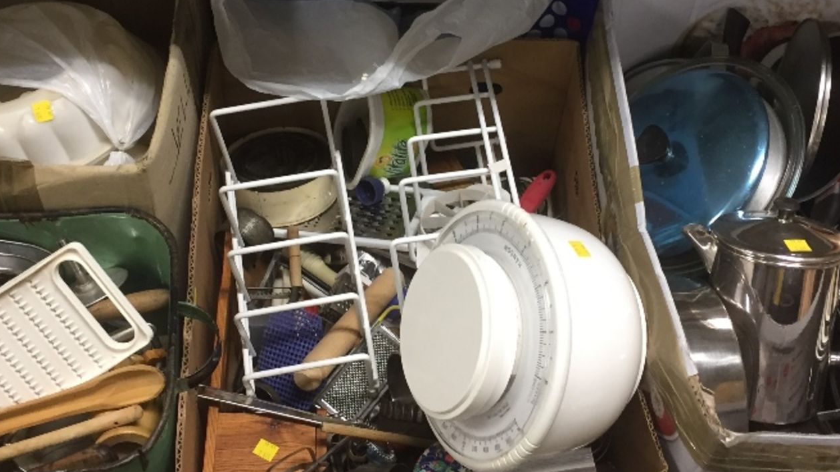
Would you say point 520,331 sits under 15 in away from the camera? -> No
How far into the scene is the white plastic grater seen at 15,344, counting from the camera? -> 37.6 in
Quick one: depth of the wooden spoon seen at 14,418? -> 36.4 in
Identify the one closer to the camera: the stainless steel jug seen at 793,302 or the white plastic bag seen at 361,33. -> The stainless steel jug
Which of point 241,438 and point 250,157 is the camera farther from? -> Point 250,157
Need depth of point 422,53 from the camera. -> 43.6 in
